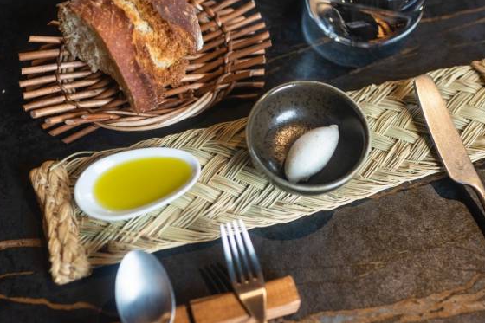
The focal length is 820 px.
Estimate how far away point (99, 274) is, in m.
0.613
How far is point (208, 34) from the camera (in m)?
0.703
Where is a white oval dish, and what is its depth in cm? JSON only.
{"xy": [121, 158], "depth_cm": 62.0}
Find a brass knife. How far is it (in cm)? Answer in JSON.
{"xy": [466, 171], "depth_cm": 63.5}
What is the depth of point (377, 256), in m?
0.629
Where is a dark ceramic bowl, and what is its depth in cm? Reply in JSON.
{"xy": [298, 120], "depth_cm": 64.6}
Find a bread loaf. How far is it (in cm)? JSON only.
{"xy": [134, 32], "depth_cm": 63.8}
